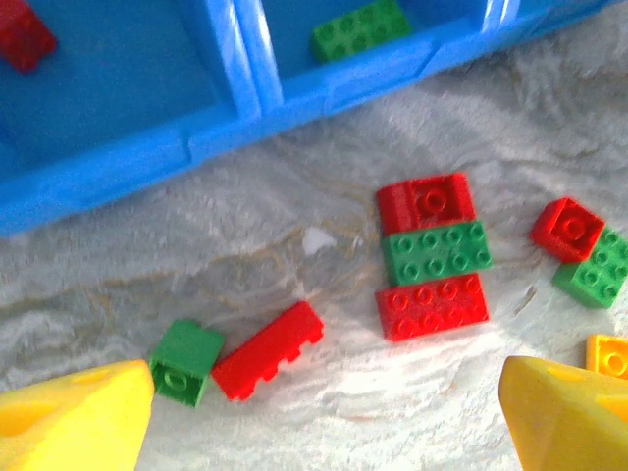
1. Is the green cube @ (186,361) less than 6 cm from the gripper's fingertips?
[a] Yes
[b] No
b
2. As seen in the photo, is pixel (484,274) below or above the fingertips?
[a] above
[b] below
a
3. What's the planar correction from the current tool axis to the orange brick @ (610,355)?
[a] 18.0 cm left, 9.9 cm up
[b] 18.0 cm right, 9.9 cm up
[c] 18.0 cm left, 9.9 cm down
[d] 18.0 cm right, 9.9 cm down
d
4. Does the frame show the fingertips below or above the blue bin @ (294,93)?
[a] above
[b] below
b
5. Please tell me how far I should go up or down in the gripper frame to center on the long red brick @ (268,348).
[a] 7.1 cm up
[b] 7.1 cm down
b
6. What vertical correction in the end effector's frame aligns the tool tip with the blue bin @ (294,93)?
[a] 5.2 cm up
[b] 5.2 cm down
a
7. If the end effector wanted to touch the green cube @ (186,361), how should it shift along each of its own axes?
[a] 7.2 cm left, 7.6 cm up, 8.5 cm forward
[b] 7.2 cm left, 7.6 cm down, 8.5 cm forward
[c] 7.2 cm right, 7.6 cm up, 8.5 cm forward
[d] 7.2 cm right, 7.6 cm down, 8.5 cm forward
b
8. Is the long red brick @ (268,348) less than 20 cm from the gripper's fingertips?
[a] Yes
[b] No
a
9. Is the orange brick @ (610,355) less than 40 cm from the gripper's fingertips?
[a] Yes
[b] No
a
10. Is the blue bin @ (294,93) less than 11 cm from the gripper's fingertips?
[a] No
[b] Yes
a
